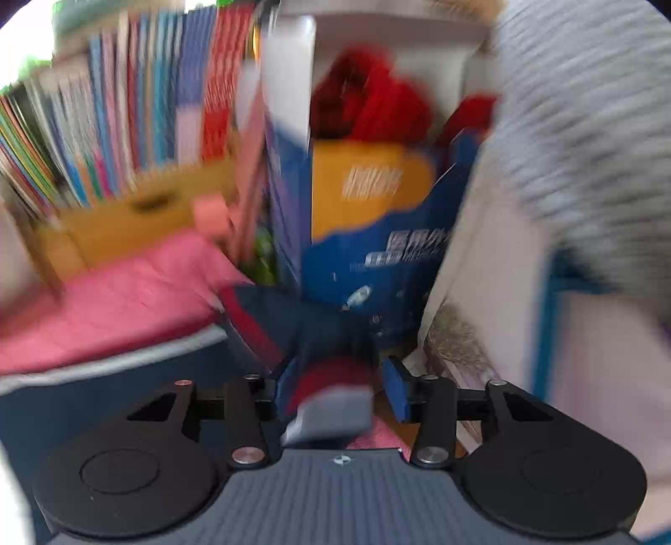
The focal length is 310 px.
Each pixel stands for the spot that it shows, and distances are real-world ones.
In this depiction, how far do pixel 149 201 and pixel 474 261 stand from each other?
394mm

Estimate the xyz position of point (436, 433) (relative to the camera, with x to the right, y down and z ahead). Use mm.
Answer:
(22, 33, 65)

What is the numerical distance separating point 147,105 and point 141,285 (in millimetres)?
238

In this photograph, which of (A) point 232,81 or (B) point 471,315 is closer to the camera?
(B) point 471,315

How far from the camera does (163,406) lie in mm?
76

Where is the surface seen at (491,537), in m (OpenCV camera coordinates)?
(0.024, 0.039, 0.034)

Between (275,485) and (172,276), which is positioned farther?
(172,276)

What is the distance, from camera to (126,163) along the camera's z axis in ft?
1.005

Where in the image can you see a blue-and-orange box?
(377,234)

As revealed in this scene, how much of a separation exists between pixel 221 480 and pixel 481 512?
0.049 metres

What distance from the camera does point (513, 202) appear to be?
0.176m

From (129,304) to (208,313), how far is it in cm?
12.2

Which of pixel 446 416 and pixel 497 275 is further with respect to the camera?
pixel 497 275

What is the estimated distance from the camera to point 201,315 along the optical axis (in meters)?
0.351

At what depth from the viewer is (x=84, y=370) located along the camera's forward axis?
257 mm

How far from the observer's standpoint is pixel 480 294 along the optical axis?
221mm

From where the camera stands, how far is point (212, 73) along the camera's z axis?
0.316 metres

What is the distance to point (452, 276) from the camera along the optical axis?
24.3 cm
